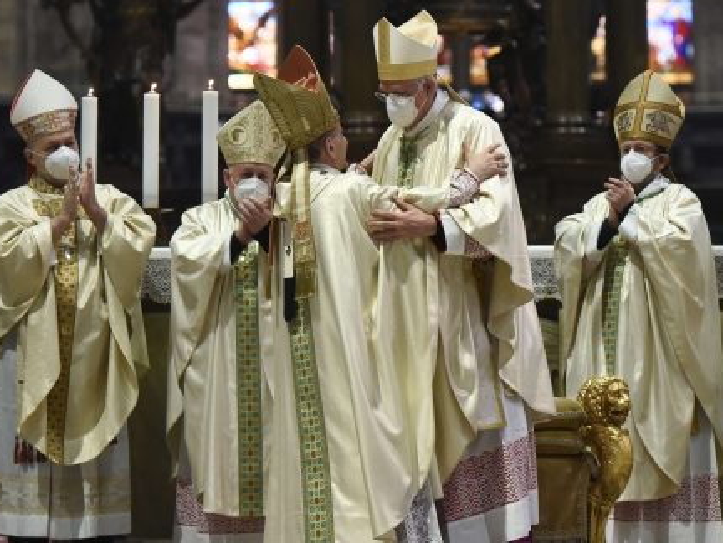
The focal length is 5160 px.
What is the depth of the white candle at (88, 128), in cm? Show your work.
Edges: (92, 88), (92, 173)
Physical size ≈ 30.3 cm
Size in pixels = 173 - 88 = 85 px
Distance = focal length × physical size / size in pixels = 5160 × 30.3 / 85 = 1839.4 cm
